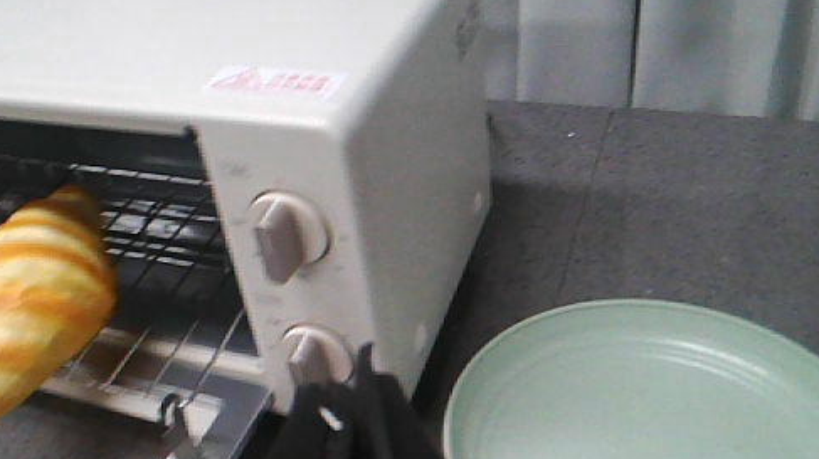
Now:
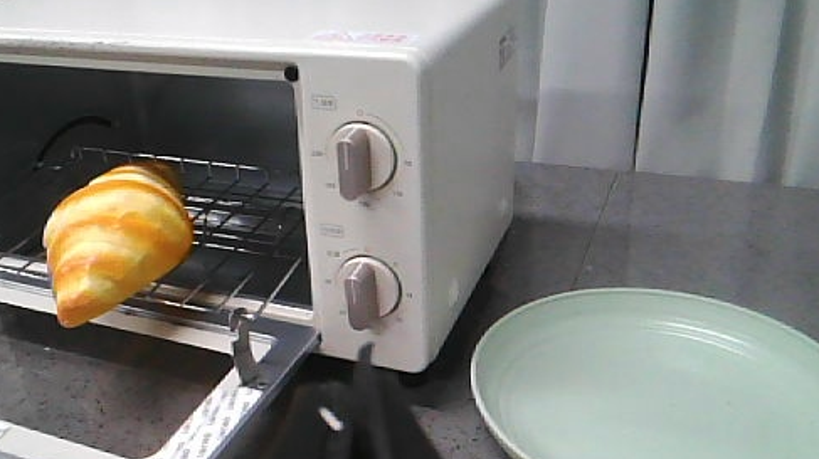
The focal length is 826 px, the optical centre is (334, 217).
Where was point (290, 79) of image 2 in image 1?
[192, 138]
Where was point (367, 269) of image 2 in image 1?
[312, 344]
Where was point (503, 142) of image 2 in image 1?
[473, 132]
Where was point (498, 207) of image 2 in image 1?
[471, 208]
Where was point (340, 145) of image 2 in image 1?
[259, 230]
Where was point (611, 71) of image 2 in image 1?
out of view
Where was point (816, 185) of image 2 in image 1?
out of view
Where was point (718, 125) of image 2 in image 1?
[727, 54]
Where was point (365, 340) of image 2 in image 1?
hidden
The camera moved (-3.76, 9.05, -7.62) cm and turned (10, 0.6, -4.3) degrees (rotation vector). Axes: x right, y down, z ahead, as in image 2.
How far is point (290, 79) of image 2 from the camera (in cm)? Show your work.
In image 1: (192, 138)
Lens distortion: small
With the camera's turn undone = (192, 138) rotated by (-10, -0.6, 4.3) degrees = (184, 272)
Parallax in y = 272 − 79 = 193 px
Pixels from centre = 272 − 217 = 55 px
Depth = (focal length × move down − pixels from centre × move ahead) ÷ parallax = (826 × 9.05 − 55 × (-7.62)) ÷ 193 = (7475.3 − (-419.1)) ÷ 193 = 7894.4 ÷ 193 = 40.9 cm
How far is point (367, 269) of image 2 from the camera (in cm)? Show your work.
In image 1: (312, 344)
Lens distortion: small
With the camera's turn undone = (312, 344) rotated by (-10, -0.6, 4.3) degrees = (287, 495)
Parallax in y = 495 − 269 = 226 px
Pixels from centre = 495 − 217 = 278 px
Depth = (focal length × move down − pixels from centre × move ahead) ÷ parallax = (826 × 9.05 − 278 × (-7.62)) ÷ 226 = (7475.3 − (-2118.36)) ÷ 226 = 9593.66 ÷ 226 = 42.4 cm
